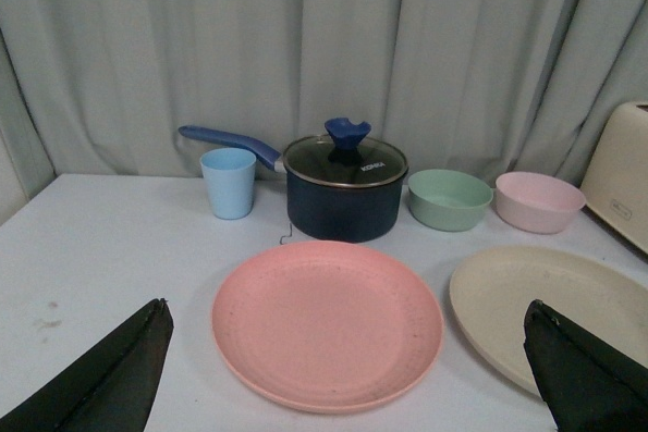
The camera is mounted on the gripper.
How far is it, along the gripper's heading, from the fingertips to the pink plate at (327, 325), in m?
0.250

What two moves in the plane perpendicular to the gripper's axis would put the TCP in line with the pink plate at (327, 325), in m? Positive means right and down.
(0.020, 0.255)

